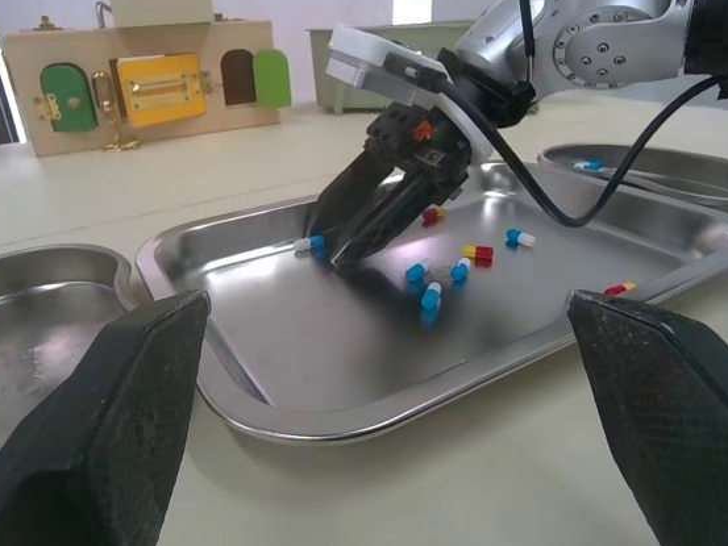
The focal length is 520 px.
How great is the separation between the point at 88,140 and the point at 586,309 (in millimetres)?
626

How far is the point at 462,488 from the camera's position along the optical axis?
0.164 m

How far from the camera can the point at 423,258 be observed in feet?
1.026

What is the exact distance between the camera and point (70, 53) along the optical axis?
0.538m

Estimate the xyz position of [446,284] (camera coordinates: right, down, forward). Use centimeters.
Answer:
(4.5, 0.6, 28.3)

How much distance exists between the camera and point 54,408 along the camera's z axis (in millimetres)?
60

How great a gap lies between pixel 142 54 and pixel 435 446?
1.873ft

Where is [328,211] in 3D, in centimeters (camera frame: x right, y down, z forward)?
(-2.3, -3.9, 32.7)

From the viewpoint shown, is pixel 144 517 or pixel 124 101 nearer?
pixel 144 517

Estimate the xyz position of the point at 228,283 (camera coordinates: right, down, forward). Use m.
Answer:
(-0.076, 0.006, 0.290)

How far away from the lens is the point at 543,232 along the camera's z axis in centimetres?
34.1

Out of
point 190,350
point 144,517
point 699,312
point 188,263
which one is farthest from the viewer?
point 188,263

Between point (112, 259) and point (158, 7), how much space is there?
406 millimetres

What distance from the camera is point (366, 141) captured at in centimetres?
31.4

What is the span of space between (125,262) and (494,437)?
0.192 m

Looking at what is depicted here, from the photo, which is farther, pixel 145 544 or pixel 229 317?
pixel 229 317

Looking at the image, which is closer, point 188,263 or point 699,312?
point 699,312

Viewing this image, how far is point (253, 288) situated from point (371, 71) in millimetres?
129

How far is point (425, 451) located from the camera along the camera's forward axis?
0.177 m

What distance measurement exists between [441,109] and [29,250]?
0.237 metres

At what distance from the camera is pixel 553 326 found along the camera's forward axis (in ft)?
0.663

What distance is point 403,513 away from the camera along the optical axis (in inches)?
6.17

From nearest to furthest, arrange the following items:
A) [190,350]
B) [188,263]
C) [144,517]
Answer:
[144,517] < [190,350] < [188,263]
